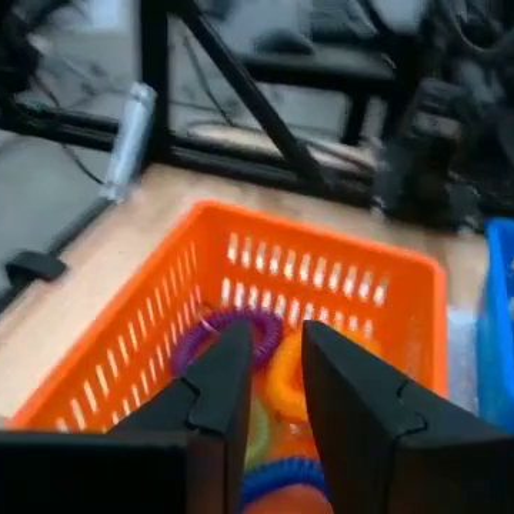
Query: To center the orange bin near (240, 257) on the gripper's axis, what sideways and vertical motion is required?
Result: Go 0.3 in left and 0.9 in down.
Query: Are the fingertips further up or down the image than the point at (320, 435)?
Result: The fingertips are further up in the image.
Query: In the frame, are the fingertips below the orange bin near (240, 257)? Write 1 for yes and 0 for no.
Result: 1.
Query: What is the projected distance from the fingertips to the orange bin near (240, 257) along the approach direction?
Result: About 4.5 in, forward only.
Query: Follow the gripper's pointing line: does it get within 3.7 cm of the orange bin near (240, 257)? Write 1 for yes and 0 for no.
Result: 1
